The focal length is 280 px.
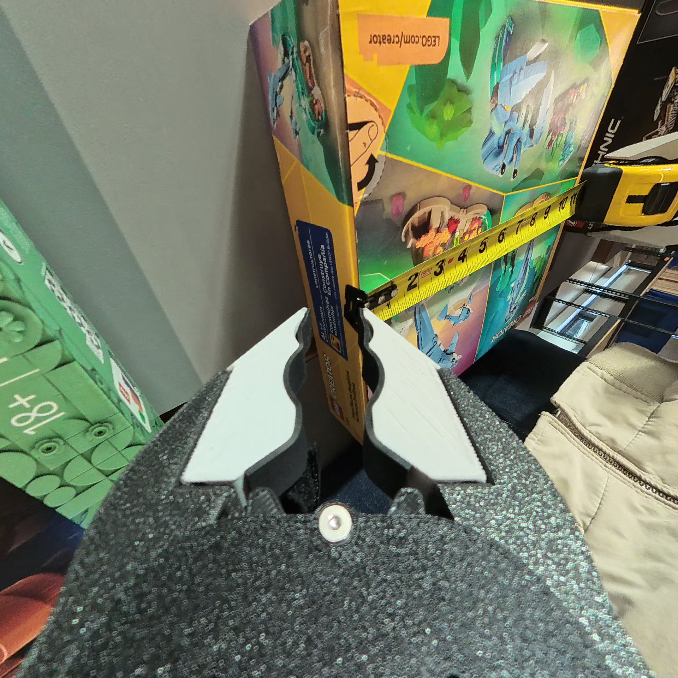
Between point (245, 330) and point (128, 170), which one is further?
point (245, 330)

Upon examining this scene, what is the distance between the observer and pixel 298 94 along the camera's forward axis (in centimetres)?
11.5

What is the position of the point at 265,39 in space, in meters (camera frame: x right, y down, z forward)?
(-0.030, -0.124, 0.117)

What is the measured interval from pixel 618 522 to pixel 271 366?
0.300 meters

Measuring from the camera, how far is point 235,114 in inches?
5.16

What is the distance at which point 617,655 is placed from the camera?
0.041 meters

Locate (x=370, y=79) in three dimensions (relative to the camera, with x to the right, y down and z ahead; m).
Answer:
(0.012, -0.095, 0.104)

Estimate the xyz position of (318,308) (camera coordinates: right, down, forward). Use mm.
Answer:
(-13, -20, 183)

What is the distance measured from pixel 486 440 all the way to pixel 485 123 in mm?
163

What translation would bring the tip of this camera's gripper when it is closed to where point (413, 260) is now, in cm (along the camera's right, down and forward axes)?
(4.3, -3.0, 1.0)

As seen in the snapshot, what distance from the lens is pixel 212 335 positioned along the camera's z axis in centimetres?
17.0

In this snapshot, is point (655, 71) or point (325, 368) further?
point (655, 71)

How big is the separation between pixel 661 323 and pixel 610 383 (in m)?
3.271

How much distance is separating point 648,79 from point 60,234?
1.874ft

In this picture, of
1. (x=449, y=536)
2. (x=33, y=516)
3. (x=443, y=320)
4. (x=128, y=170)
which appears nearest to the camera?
(x=449, y=536)

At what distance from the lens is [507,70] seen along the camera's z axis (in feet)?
0.468

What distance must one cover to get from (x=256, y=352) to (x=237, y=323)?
8.4cm

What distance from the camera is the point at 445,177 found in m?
0.149

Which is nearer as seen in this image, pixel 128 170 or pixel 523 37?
pixel 128 170

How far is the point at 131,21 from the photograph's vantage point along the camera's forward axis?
0.101 m

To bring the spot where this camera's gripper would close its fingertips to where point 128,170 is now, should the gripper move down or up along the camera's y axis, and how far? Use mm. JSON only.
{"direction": "up", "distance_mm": 55}

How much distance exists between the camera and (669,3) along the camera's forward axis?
302 mm

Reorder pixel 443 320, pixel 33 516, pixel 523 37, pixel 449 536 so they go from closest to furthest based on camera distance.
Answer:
pixel 449 536, pixel 33 516, pixel 523 37, pixel 443 320

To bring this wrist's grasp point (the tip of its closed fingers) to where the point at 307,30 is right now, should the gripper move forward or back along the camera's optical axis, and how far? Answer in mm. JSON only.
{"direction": "back", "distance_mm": 54}

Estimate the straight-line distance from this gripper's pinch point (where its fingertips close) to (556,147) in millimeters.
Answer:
206

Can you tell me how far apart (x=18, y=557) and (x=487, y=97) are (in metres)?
0.271

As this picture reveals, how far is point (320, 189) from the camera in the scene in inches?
5.11
